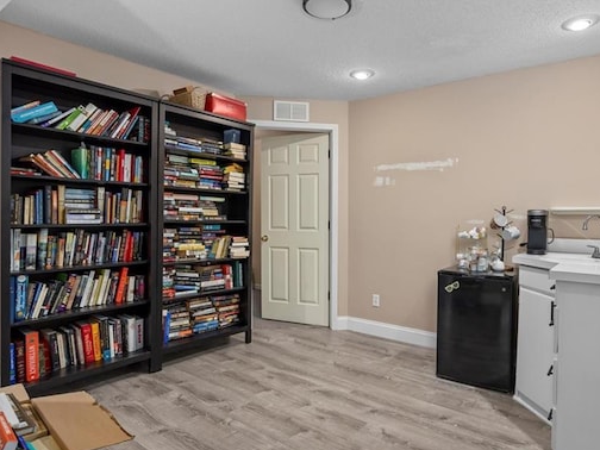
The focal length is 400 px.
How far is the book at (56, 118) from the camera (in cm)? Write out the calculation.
Edges: (41, 126), (77, 109)
Real span ≈ 25.9 cm
Span in the image = √((77 - 41)² + (126 - 109)²) = 40 px
Distance = focal length × real span / span in the image = 400 × 25.9 / 40 = 259.0 cm
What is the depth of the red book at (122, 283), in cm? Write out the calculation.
Edges: (125, 267), (118, 304)
Real span ≈ 29.2 cm
Span in the image = √((125 - 118)² + (304 - 267)²) = 38 px
Distance = focal length × real span / span in the image = 400 × 29.2 / 38 = 307.4 cm
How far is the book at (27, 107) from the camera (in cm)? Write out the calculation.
Edges: (10, 111), (40, 101)
Real span ≈ 19.6 cm
Span in the image = √((40 - 10)² + (111 - 101)²) = 32 px
Distance = focal length × real span / span in the image = 400 × 19.6 / 32 = 245.0 cm
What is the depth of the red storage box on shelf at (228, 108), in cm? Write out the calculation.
Edges: (205, 100), (247, 112)
Real span ≈ 40.1 cm
Span in the image = √((247 - 205)² + (112 - 100)²) = 44 px
Distance = focal length × real span / span in the image = 400 × 40.1 / 44 = 364.5 cm
